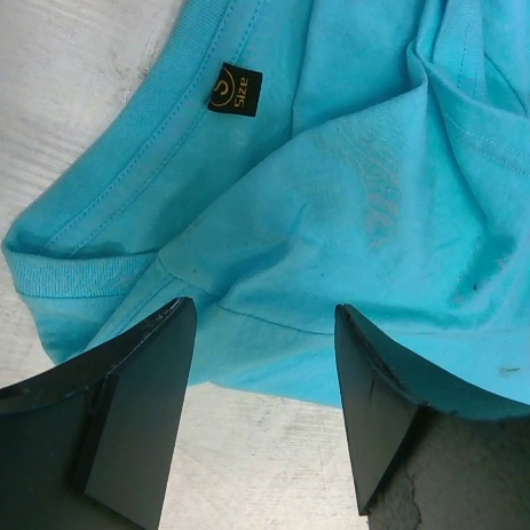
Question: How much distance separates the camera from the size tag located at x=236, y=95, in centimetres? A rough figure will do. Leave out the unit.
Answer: 16

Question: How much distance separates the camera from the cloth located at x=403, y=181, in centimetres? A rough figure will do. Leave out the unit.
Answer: 18

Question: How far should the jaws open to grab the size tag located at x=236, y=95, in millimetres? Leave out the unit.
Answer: 15

